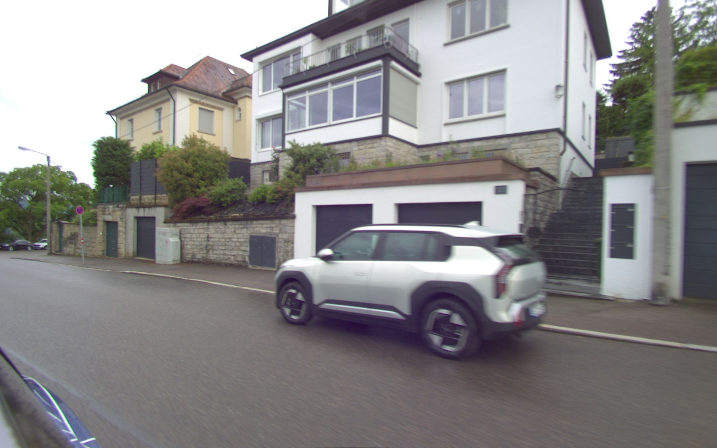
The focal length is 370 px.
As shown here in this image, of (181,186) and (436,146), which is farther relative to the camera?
(181,186)

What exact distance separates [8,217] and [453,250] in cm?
7328

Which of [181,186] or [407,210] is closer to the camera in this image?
[407,210]

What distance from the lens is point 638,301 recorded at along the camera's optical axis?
676 cm

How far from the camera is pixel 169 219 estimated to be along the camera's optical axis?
18.5 metres

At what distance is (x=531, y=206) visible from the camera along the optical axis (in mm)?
8341

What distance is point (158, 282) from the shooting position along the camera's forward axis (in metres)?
11.9

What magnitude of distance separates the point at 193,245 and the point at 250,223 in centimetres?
409

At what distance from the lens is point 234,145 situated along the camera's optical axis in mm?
31044

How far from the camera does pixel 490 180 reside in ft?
28.1

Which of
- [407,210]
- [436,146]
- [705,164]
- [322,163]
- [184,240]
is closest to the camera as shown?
[705,164]

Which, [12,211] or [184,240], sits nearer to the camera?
[184,240]

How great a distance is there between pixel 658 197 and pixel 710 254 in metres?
1.28

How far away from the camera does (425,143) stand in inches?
627

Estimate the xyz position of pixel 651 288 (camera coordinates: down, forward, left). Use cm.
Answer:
(116, 679, -544)

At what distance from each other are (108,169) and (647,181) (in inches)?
1075

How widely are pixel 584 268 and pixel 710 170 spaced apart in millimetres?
2592

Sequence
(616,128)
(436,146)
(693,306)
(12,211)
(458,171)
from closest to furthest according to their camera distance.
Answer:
(693,306) → (458,171) → (436,146) → (616,128) → (12,211)

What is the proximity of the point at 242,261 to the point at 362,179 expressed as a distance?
19.8 ft

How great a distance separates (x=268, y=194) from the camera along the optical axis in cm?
1437

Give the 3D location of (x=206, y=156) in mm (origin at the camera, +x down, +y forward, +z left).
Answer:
(-3026, 17593, 6901)

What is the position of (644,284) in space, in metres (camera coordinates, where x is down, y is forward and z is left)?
(1.10, 6.86, -5.36)

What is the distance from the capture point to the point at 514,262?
13.4 ft
